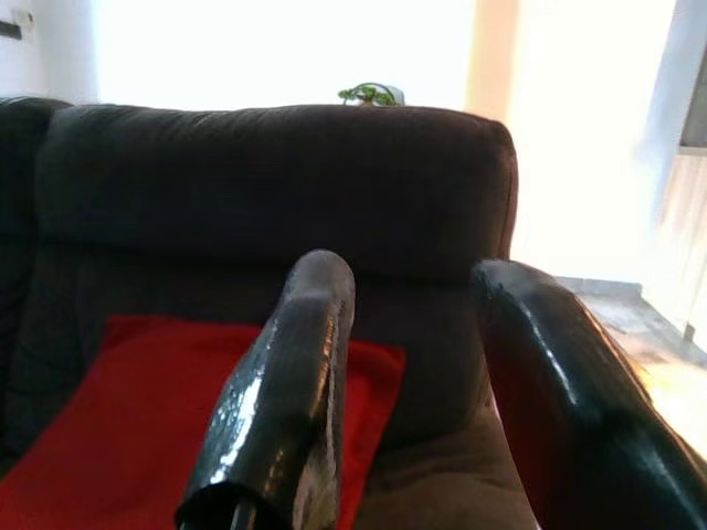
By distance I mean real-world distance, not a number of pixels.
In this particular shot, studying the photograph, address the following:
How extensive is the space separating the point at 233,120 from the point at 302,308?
0.554 meters

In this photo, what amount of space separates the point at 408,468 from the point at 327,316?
19.33 inches

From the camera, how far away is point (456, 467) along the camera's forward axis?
0.498 meters

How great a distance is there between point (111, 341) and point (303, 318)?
1.846 ft

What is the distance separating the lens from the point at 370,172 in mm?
534

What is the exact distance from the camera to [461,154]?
52.8 cm

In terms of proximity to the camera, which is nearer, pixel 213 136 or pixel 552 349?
pixel 552 349

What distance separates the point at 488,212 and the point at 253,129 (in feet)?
1.003

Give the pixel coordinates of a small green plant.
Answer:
(371, 95)

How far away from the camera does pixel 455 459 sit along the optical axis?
0.507m

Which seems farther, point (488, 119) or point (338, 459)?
point (488, 119)

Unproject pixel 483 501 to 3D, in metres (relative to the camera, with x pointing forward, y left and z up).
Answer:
(0.451, -0.131, -0.244)

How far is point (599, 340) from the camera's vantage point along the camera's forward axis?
2.49 inches

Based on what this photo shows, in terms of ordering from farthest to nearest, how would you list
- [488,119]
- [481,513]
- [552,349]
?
1. [488,119]
2. [481,513]
3. [552,349]

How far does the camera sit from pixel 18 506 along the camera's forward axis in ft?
1.307

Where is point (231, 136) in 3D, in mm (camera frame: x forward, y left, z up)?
(560, 154, 156)

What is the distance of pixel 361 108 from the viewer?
556mm

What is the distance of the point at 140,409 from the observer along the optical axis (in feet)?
1.500
